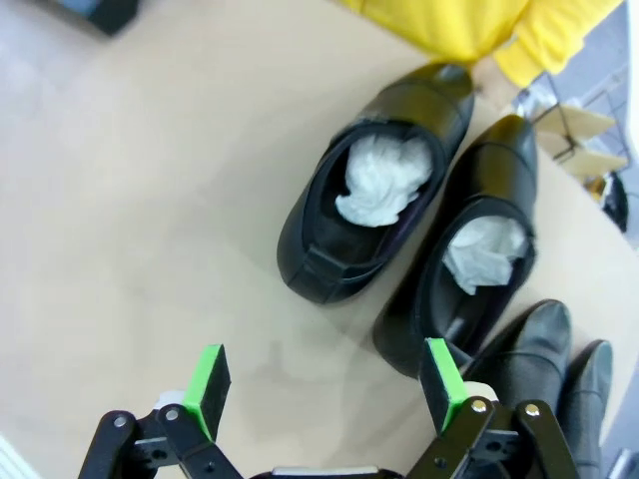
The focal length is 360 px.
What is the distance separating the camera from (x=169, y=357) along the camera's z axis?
26.7cm

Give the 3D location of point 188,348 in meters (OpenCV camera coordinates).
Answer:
(-0.105, 0.082, 0.270)

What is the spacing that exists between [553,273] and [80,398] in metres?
0.469

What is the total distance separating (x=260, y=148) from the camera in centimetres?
30.6

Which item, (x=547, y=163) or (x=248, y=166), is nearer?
(x=248, y=166)

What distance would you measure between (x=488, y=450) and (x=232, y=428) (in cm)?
23.2

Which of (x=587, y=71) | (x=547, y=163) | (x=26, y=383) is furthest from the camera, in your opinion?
(x=587, y=71)

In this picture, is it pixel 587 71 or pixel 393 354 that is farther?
pixel 587 71

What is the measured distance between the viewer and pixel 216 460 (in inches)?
2.99

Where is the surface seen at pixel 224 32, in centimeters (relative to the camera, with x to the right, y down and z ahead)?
(-10.0, -22.4, 32.5)

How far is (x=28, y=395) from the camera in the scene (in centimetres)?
24.1

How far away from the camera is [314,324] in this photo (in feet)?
0.936

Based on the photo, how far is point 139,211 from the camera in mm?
285

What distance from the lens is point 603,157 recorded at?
1.092m

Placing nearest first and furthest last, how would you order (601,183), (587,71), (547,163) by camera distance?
(547,163), (601,183), (587,71)

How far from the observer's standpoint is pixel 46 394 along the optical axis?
0.244 m

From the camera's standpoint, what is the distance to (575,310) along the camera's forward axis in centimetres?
31.5

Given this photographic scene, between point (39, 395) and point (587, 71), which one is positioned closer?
point (39, 395)

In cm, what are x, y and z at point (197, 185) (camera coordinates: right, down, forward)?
(-10.4, -5.2, 29.4)

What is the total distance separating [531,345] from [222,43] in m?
0.411

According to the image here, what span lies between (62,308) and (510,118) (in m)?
0.458

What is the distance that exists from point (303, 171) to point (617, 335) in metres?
0.407
